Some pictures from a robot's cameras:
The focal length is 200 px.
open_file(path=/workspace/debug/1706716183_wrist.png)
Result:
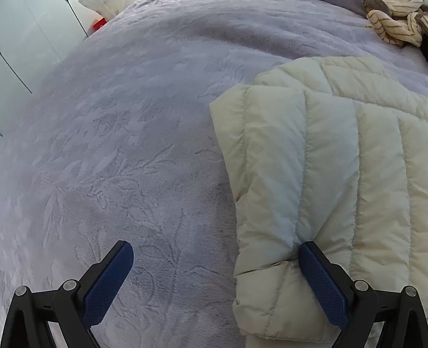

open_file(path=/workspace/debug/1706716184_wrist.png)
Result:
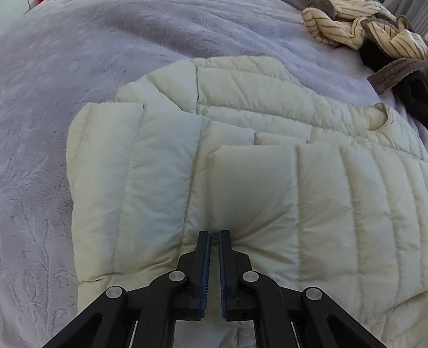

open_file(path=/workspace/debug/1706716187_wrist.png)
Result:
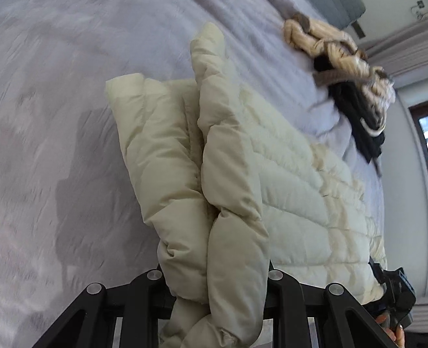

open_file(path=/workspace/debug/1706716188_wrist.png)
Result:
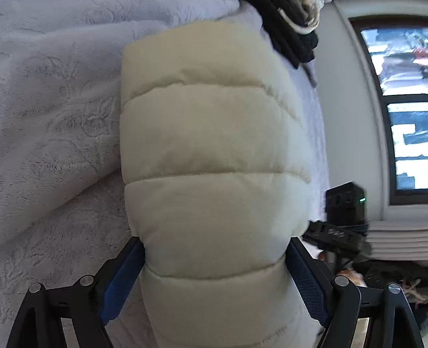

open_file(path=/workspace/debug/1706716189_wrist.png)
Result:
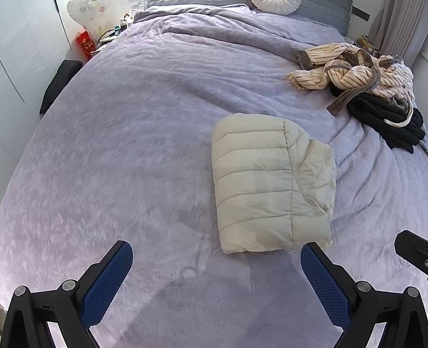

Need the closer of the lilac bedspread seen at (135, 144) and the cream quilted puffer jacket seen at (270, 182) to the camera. cream quilted puffer jacket
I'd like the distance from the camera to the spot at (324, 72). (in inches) 24.3
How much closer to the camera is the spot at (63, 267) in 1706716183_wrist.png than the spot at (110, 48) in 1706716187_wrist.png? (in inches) 2.2
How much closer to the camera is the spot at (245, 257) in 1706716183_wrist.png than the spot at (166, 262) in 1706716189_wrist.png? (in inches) 9.9
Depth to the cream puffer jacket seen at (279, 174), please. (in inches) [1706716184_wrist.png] 4.9
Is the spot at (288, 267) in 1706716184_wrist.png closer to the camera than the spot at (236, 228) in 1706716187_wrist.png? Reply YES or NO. NO
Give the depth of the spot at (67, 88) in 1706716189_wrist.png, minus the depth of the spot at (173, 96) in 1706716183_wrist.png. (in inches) 19.5
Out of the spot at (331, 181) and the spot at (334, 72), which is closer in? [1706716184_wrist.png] spot at (331, 181)
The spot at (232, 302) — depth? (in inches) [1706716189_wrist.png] 11.9
